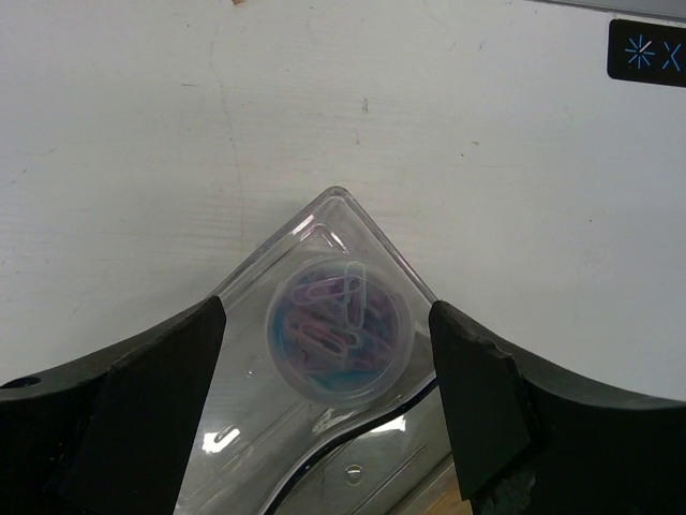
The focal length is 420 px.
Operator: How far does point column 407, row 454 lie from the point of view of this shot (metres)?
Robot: 0.227
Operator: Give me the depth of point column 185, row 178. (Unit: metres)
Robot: 0.206
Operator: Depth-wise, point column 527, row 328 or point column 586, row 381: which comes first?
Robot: point column 586, row 381
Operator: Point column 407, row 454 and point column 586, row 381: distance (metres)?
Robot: 0.166
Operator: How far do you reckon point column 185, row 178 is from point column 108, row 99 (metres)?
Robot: 0.051
